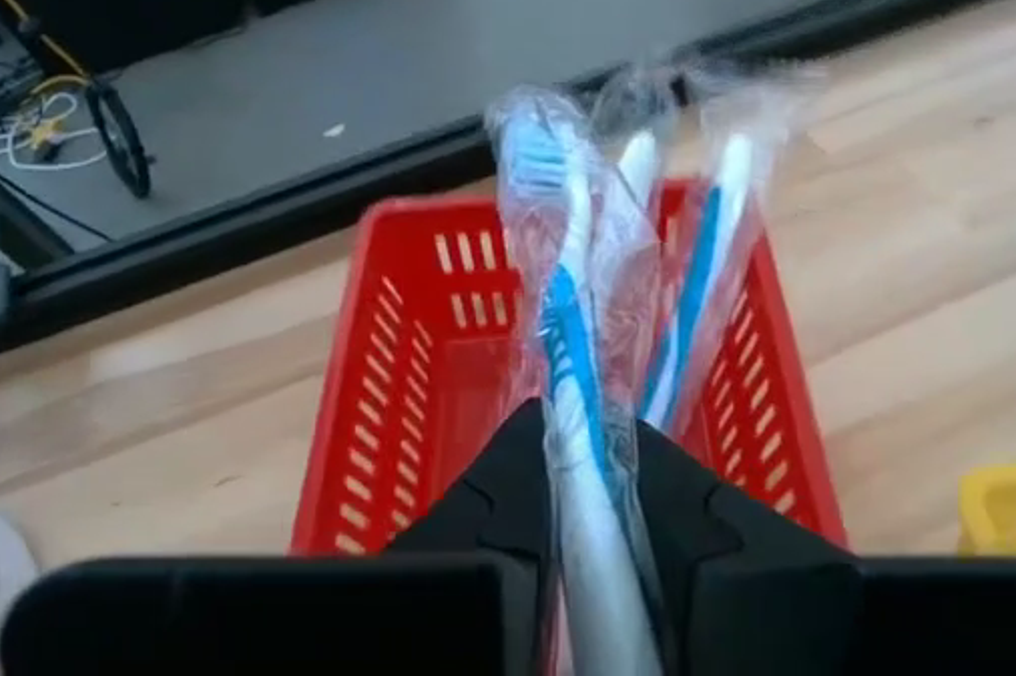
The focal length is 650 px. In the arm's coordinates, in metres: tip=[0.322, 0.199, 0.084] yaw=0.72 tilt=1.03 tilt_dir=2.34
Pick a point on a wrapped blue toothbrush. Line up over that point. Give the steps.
Wrapped blue toothbrush: at (567, 335)
Spot straight below the gripper: (580, 592)
Gap right in the image ~ 0.000 m
Gap up in the image ~ 0.016 m
Image right, in the arm's axes = (cos(yaw), sin(yaw)) = (cos(0.72), sin(0.72)) = (0.752, 0.659)
Image up, in the arm's axes = (-sin(yaw), cos(yaw)) = (-0.659, 0.752)
Move = gap right * image right + gap up * image up = 0.000 * (0.752, 0.659) + 0.016 * (-0.659, 0.752) = (-0.011, 0.012) m
New position = tip + move = (0.322, 0.199) + (-0.011, 0.012) = (0.311, 0.211) m
Length of the move = sqrt((-0.011)**2 + 0.012**2) = 0.016 m
Lined up already (within 0.02 m)? 0.016 < 0.02, so yes
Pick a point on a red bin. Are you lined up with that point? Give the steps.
Red bin: at (418, 396)
Spot straight below the gripper: (580, 592)
Gap right in the image ~ -0.046 m
Gap up in the image ~ 0.055 m
Image right, in the arm's axes = (cos(yaw), sin(yaw)) = (cos(0.72), sin(0.72)) = (0.752, 0.659)
Image up, in the arm's axes = (-sin(yaw), cos(yaw)) = (-0.659, 0.752)
Move = gap right * image right + gap up * image up = -0.046 * (0.752, 0.659) + 0.055 * (-0.659, 0.752) = (-0.071, 0.011) m
New position = tip + move = (0.322, 0.199) + (-0.071, 0.011) = (0.251, 0.210) m
Length of the move = sqrt((-0.071)**2 + 0.011**2) = 0.072 m
Lined up (within 0.02 m)? 0.072 >= 0.02, so no
